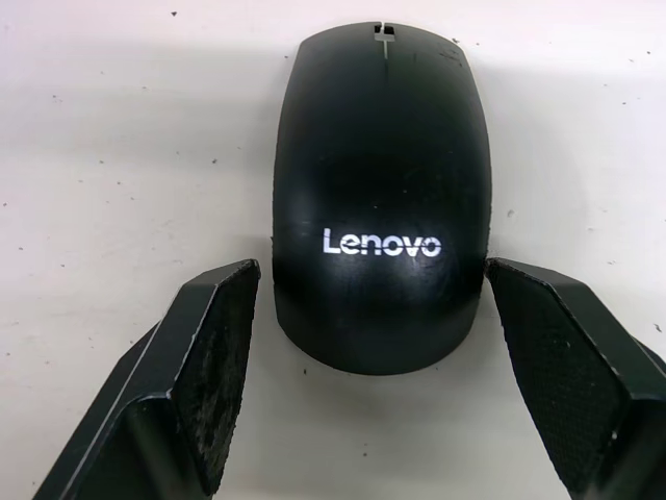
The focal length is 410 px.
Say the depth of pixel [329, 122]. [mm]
around 101 mm
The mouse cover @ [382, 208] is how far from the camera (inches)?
around 3.6 in
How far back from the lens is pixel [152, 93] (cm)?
around 13.9 cm
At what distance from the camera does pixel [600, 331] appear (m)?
around 0.064 m
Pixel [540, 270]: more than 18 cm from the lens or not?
no
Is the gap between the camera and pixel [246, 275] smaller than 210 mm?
yes
